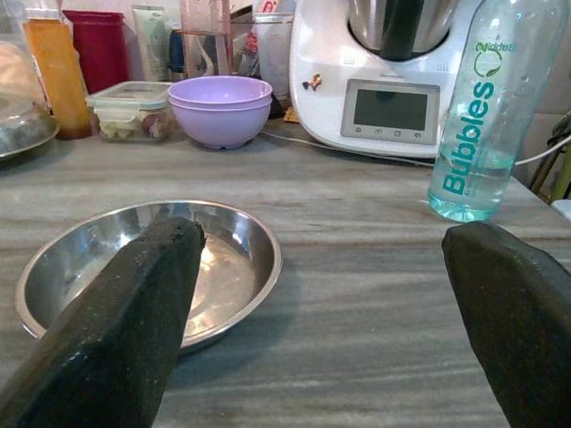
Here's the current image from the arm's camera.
Tell me the distance from the viewpoint to point (x=195, y=268). Measure in cm.
Answer: 9.6
Tell me the distance from the viewpoint to point (x=159, y=287). Measure in cm.
Answer: 7.2
Tell me the distance from the viewpoint to point (x=241, y=142). Measure in cm.
Answer: 51.0
Tell me the distance from the viewpoint to point (x=519, y=84). Measure in cm.
Answer: 29.7
Tell me the distance from the viewpoint to point (x=506, y=380). Measure in cm.
Answer: 7.5
Tell me the distance from the viewpoint to point (x=30, y=94). Measure in cm.
Answer: 50.5
